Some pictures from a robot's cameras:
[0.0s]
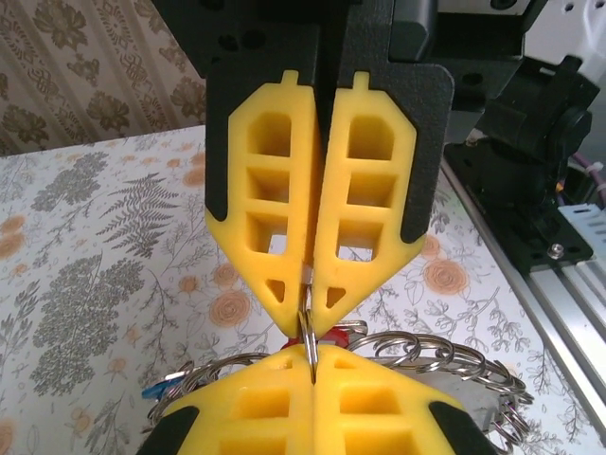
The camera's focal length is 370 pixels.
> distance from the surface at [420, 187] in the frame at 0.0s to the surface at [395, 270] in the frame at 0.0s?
About 20 mm
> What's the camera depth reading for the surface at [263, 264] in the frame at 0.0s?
About 92 mm
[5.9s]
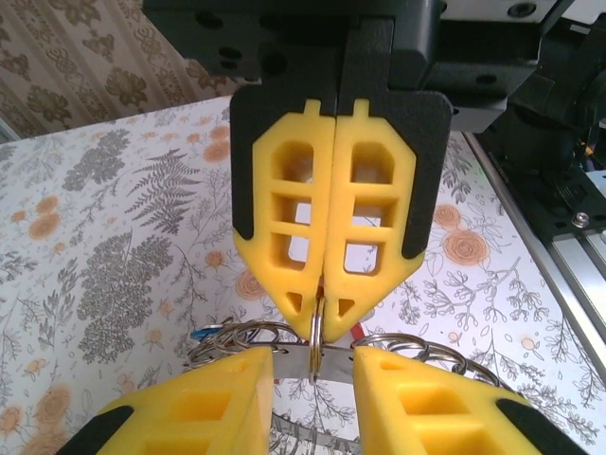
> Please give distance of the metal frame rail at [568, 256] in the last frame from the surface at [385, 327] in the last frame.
About 175 mm
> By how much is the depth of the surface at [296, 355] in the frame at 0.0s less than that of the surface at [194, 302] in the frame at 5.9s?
275 mm
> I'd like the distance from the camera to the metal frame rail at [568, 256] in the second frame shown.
About 323 mm
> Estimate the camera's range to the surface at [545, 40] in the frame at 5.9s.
About 282 mm
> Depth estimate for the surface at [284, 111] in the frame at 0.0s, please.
About 87 mm
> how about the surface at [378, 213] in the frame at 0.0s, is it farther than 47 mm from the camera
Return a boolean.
True
